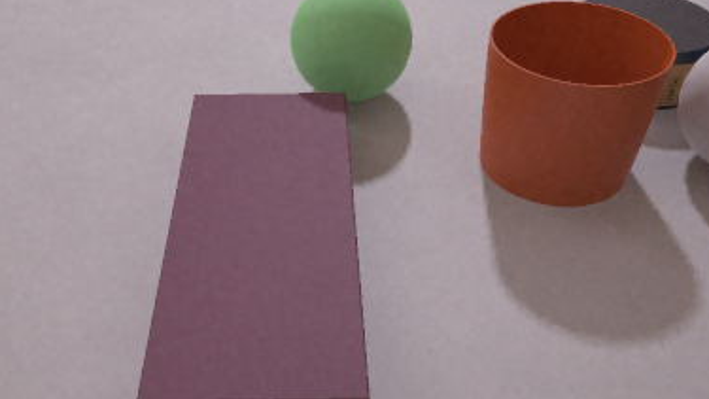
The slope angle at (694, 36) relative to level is 0 degrees.
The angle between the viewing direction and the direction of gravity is 52 degrees.
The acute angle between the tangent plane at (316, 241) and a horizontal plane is 0 degrees.
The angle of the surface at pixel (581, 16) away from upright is 2 degrees.
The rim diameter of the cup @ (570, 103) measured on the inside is 7.9 centimeters.
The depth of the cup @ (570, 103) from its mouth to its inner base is 6.0 centimeters.
